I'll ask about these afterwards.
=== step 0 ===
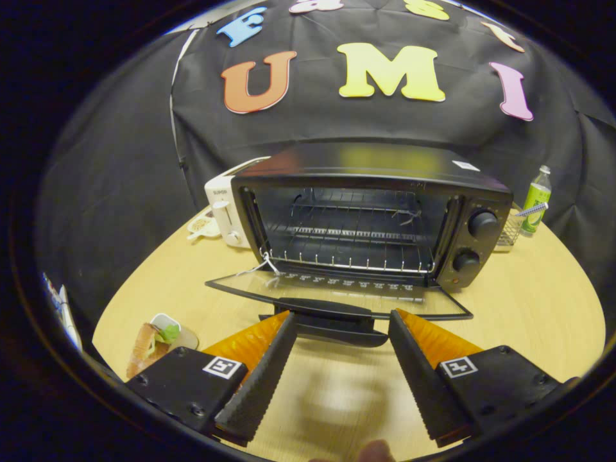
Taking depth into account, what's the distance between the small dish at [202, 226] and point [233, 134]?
41.3 cm
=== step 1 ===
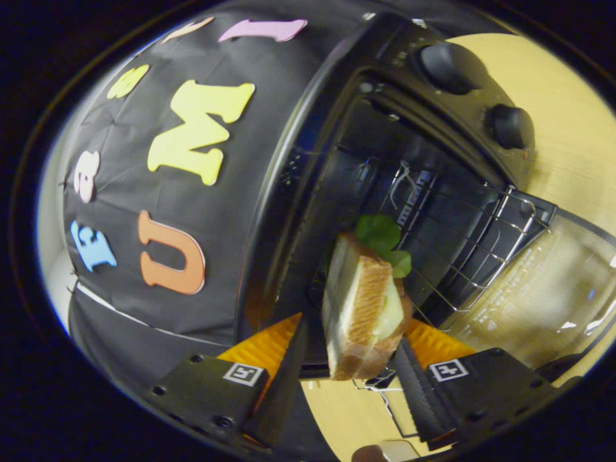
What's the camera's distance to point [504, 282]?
11.2 cm
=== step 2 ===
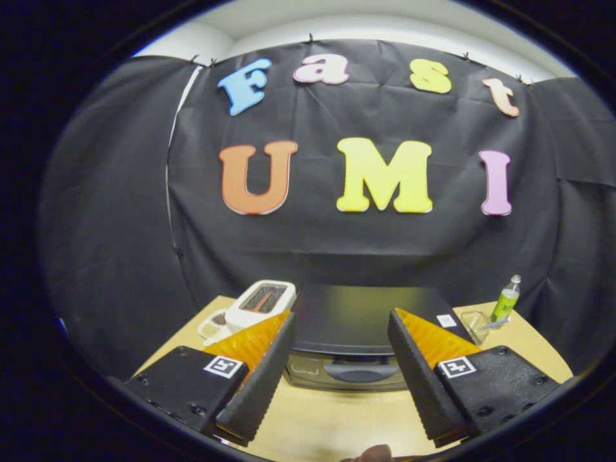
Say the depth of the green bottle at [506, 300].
31.6 cm
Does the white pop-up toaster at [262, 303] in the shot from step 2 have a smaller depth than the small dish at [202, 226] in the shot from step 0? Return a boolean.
true
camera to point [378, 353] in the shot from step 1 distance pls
9.1 cm
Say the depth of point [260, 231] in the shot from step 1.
8.3 cm
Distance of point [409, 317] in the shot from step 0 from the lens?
11.4 cm
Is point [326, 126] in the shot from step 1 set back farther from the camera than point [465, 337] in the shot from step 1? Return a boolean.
false
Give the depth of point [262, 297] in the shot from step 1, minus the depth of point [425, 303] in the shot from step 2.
-21.6 cm
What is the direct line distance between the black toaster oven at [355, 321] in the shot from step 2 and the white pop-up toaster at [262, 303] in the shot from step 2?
20.8 cm
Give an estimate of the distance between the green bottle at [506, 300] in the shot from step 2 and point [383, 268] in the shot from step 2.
45.8 cm
